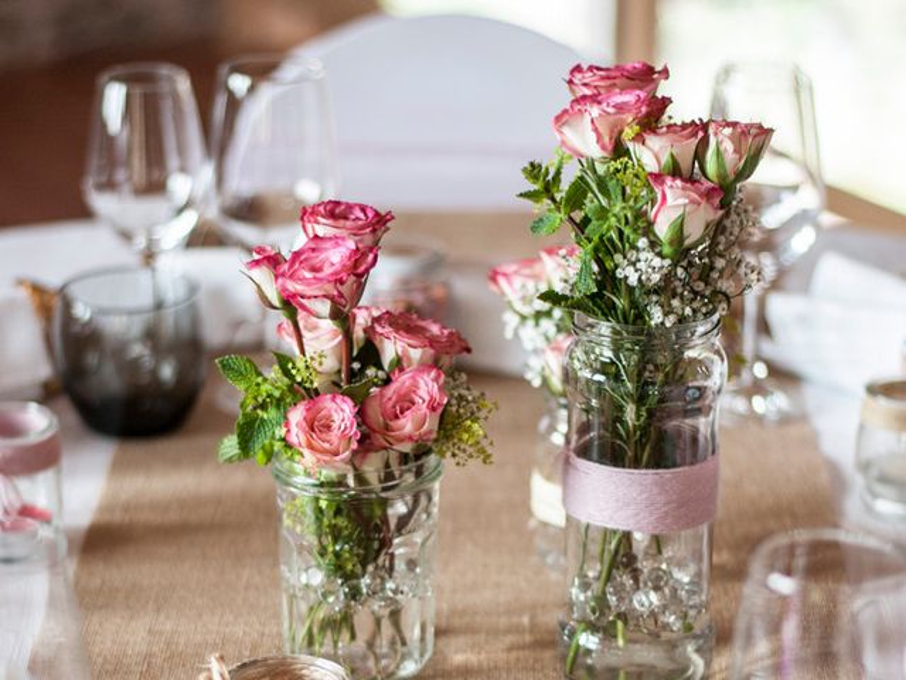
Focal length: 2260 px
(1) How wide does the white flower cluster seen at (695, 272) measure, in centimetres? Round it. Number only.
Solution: 6
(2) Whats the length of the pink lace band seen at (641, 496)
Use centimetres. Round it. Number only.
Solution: 7
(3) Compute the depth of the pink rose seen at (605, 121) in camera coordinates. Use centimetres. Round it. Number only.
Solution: 102
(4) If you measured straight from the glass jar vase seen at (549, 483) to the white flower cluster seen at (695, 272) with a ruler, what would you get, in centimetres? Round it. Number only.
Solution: 26
